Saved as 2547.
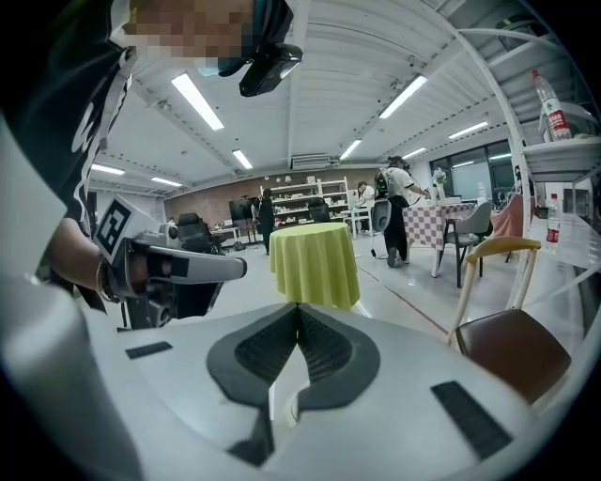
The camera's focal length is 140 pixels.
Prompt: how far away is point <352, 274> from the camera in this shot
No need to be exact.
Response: 92 centimeters

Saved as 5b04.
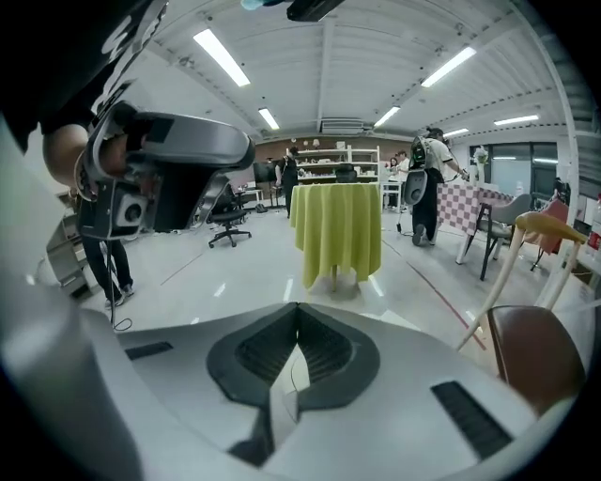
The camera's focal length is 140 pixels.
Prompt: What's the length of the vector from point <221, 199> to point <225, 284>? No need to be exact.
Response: 151 centimeters

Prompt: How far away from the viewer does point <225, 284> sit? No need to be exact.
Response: 112 centimeters

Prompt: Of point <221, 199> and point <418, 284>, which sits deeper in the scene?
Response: Point <221, 199>

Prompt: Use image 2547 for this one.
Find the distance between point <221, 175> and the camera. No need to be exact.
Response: 491 centimeters

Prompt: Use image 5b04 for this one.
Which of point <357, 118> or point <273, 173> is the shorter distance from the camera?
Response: Point <357, 118>

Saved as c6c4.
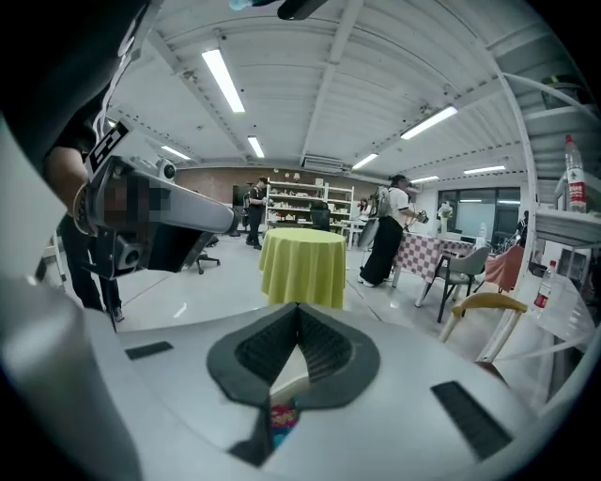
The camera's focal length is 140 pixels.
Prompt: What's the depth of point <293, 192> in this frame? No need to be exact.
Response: 512 centimeters

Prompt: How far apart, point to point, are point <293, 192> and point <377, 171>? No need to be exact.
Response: 355 centimeters

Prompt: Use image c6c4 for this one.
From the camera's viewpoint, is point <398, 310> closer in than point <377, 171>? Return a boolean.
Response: True

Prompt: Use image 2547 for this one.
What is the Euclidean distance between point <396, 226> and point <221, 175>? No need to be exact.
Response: 590 centimeters

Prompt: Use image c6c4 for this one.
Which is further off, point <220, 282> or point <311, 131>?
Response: Point <311, 131>

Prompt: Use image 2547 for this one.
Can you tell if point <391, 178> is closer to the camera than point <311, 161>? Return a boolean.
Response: True

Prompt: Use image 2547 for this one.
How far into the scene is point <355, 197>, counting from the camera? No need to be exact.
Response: 495 centimeters

